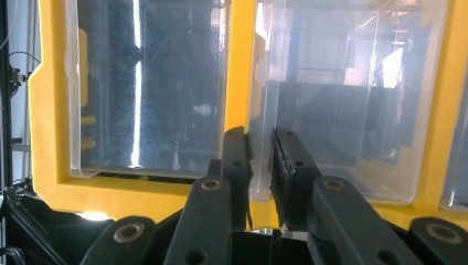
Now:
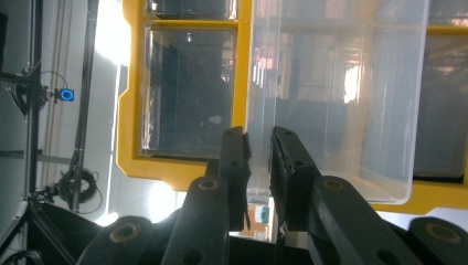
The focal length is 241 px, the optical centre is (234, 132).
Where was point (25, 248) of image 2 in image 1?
[5, 245]
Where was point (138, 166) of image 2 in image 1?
[69, 193]
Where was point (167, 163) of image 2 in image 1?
[116, 190]
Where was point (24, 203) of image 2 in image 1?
[1, 198]
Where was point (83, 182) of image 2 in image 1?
hidden
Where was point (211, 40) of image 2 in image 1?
out of view
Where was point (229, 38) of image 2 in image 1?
out of view
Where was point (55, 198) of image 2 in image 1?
hidden
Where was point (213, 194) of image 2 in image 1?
on the gripper
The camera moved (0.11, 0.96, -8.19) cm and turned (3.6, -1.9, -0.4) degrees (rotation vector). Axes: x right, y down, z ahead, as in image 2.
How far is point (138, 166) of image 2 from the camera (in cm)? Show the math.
In image 1: (69, 193)
Lens distortion: small
Corrected for the turn = (69, 193) rotated by (-3.6, 1.9, 0.4) degrees = (77, 207)
Shift in x = 77 - 138 = -61 px
Pixels from centre = 77 - 234 = -157 px
Depth = (focal length * move right - pixels from centre * move ahead) / shift = (241 * 0.11 - (-157) * (-8.19)) / (-61) = (26.51 - 1285.83) / (-61) = -1259.32 / (-61) = 20.6 cm
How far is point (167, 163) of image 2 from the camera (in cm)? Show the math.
In image 1: (116, 190)
Lens distortion: small
Corrected for the turn = (116, 190) rotated by (-3.6, 1.9, 0.4) degrees = (123, 204)
Shift in x = 123 - 167 = -44 px
Pixels from centre = 123 - 234 = -111 px
Depth = (focal length * move right - pixels from centre * move ahead) / shift = (241 * 0.11 - (-111) * (-8.19)) / (-44) = (26.51 - 909.09) / (-44) = -882.58 / (-44) = 20.1 cm
